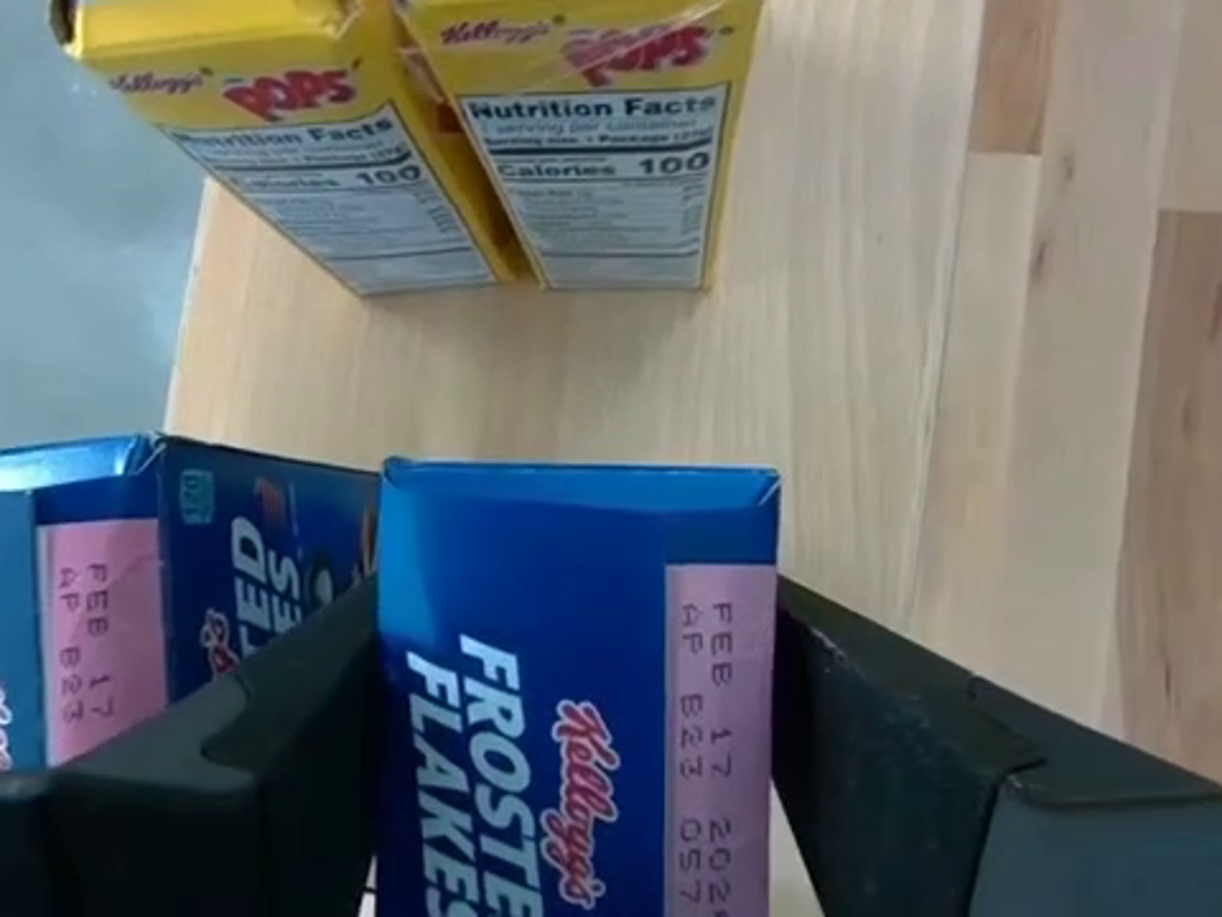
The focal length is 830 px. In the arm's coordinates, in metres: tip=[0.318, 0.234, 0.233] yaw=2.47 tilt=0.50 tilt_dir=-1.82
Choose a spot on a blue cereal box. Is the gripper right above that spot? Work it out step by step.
Blue cereal box: at (581, 576)
Going straight down, the gripper lands at: (585, 609)
Error right in the image ~ 0.005 m
Error up in the image ~ 0.005 m
Image right, in the arm's axes = (cos(yaw), sin(yaw)) = (cos(2.47), sin(2.47)) = (-0.783, 0.622)
Image up, in the arm's axes = (-sin(yaw), cos(yaw)) = (-0.622, -0.783)
Move = error right * image right + error up * image up = 0.005 * (-0.783, 0.622) + 0.005 * (-0.622, -0.783) = (-0.007, -0.001) m
Goal = tip + move = (0.318, 0.234) + (-0.007, -0.001) = (0.311, 0.233) m
Length of the move = sqrt((-0.007)**2 + (-0.001)**2) = 0.007 m
Lined up (within 0.02 m)? 0.007 < 0.02, so yes
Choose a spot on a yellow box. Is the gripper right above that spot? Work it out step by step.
Yellow box: at (268, 80)
Going straight down, the gripper lands at: (585, 609)
Error right in the image ~ -0.038 m
Error up in the image ~ 0.068 m
Image right, in the arm's axes = (cos(yaw), sin(yaw)) = (cos(2.47), sin(2.47)) = (-0.783, 0.622)
Image up, in the arm's axes = (-sin(yaw), cos(yaw)) = (-0.622, -0.783)
Move = error right * image right + error up * image up = -0.038 * (-0.783, 0.622) + 0.068 * (-0.622, -0.783) = (-0.013, -0.077) m
Goal = tip + move = (0.318, 0.234) + (-0.013, -0.077) = (0.305, 0.157) m
Length of the move = sqrt((-0.013)**2 + (-0.077)**2) = 0.078 m
Lined up (within 0.02 m)? 0.078 >= 0.02, so no
